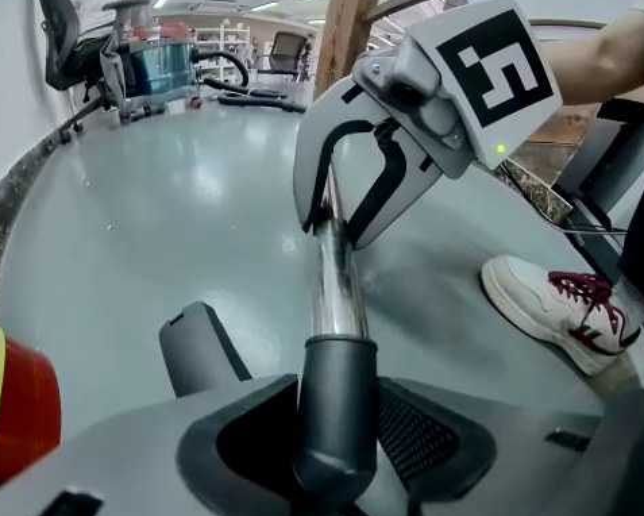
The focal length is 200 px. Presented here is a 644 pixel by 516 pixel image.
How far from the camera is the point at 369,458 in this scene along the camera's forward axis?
0.208 ft

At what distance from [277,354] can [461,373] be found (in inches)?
6.82

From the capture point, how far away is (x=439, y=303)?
8.16 inches

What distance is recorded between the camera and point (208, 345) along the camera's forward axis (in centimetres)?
12.1

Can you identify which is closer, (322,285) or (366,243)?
(322,285)

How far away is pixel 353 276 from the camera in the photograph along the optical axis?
128 mm

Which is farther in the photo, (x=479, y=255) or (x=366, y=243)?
(x=479, y=255)

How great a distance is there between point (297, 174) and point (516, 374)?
304mm

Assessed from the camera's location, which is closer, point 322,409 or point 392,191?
point 322,409

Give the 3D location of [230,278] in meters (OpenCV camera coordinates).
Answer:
(-0.091, 0.019, 0.193)

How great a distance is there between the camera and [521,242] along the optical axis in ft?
1.18

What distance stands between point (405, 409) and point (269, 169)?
15.79 inches

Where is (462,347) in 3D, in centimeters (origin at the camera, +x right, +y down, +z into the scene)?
(14.6, 9.1, 17.1)

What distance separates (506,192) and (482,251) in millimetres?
589

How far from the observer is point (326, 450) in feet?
0.21

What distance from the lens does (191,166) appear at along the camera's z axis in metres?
0.35

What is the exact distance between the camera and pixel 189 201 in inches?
10.76

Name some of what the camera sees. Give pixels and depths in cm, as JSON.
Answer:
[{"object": "dark grey cuff", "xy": [338, 399], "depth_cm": 8.0}]
